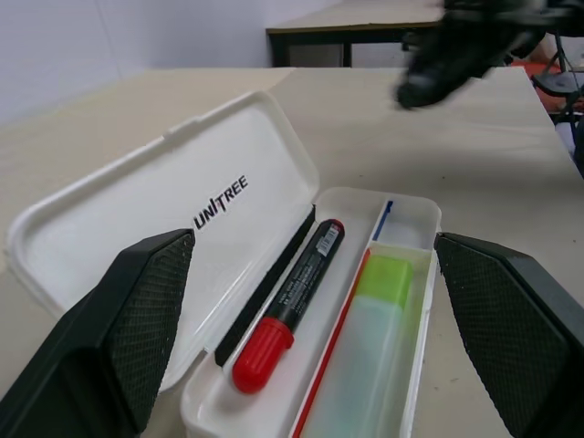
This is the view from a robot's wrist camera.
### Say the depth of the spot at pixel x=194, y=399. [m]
0.162

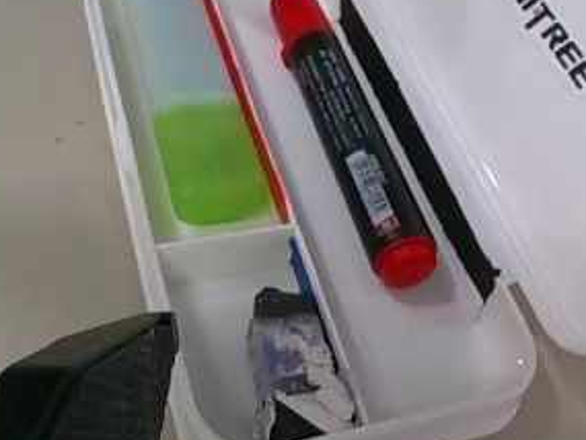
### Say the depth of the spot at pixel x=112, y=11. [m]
0.275

